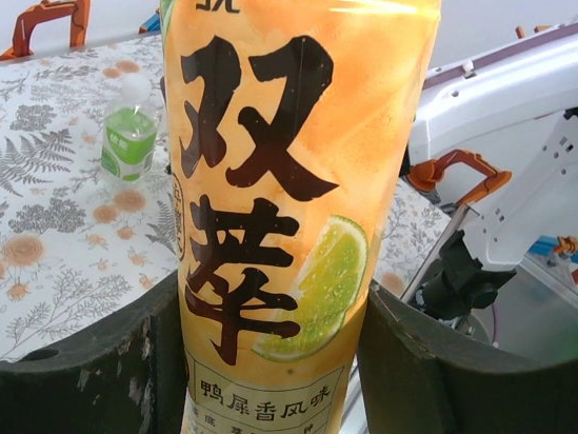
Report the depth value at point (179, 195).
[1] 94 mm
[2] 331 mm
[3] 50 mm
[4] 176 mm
[1] 94 mm
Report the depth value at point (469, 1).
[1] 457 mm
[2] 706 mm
[2] 706 mm
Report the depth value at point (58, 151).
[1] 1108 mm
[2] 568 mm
[2] 568 mm
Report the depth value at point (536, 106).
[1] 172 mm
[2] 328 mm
[2] 328 mm
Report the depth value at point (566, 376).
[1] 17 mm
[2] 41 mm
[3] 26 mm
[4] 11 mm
[2] 41 mm
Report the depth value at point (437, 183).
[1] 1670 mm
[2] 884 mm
[2] 884 mm
